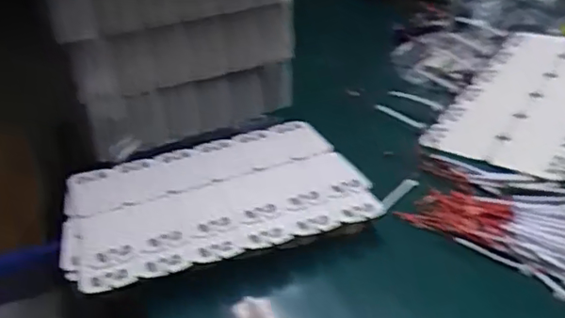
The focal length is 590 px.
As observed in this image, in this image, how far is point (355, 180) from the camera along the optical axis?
631mm

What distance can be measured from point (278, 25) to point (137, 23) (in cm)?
17.8

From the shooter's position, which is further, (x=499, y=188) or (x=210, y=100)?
(x=210, y=100)

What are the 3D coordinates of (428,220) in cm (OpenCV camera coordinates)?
(15.2, 6.4, 60.9)

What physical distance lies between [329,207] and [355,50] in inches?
20.01

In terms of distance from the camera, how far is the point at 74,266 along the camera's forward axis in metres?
0.546

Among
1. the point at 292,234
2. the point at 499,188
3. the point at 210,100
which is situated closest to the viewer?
the point at 292,234

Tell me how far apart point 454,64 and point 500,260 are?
43.6 cm

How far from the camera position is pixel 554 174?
26.31 inches

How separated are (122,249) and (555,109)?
56.1 cm

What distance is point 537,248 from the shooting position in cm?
55.1

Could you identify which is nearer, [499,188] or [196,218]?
[196,218]

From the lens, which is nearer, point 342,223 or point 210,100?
point 342,223

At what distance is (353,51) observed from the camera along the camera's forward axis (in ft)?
3.411

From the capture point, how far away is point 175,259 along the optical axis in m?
0.538

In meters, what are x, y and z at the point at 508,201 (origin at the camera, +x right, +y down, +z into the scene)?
(0.236, 0.045, 0.615)

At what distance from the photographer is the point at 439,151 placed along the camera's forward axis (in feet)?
2.387

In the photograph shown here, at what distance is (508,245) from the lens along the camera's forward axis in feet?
1.846

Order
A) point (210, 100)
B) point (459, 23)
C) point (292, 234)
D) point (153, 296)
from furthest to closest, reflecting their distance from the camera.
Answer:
1. point (459, 23)
2. point (210, 100)
3. point (292, 234)
4. point (153, 296)

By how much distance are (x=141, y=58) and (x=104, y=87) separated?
57mm

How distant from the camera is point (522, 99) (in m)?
0.776

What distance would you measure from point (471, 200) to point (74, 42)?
1.523ft

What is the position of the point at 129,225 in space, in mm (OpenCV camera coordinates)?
(-152, 66, 583)
